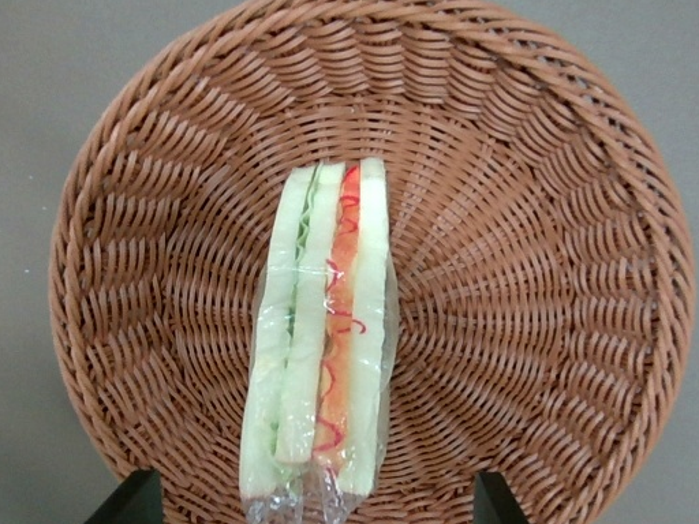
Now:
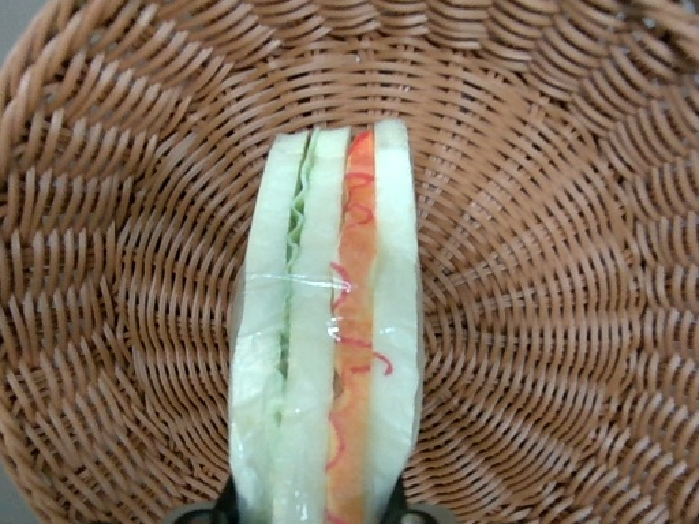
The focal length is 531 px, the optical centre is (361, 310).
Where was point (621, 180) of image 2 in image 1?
[552, 200]
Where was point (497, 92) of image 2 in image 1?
[456, 134]
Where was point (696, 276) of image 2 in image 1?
[606, 270]
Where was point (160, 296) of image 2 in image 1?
[199, 290]
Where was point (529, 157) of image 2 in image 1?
[481, 183]
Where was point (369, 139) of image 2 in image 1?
[356, 172]
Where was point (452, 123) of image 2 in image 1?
[423, 158]
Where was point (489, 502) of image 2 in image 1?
[459, 453]
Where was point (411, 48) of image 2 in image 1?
[392, 102]
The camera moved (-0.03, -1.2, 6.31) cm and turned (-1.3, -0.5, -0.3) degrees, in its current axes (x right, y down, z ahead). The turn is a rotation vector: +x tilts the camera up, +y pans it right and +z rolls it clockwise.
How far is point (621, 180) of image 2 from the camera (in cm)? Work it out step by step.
Match in image 1: (552, 200)
Lens distortion: small
Without the rotation = (552, 200) rotated by (1.3, 0.5, 0.3) degrees = (559, 188)
Shift in x = 559 − 621 = -62 px
Pixels from centre = 559 − 361 = 198 px
Depth = (focal length × move right − pixels from centre × move ahead) ÷ shift = (531 × (-0.03) − 198 × 6.31) ÷ (-62) = (-15.93 − 1249.38) ÷ (-62) = -1265.31 ÷ (-62) = 20.4 cm
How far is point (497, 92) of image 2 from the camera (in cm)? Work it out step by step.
Match in image 1: (456, 134)
Lens distortion: small
Without the rotation = (456, 134) rotated by (1.3, 0.5, 0.3) degrees = (463, 121)
Shift in x = 463 − 497 = -34 px
Pixels from centre = 463 − 361 = 102 px
Depth = (focal length × move right − pixels from centre × move ahead) ÷ shift = (531 × (-0.03) − 102 × 6.31) ÷ (-34) = (-15.93 − 643.62) ÷ (-34) = -659.55 ÷ (-34) = 19.4 cm
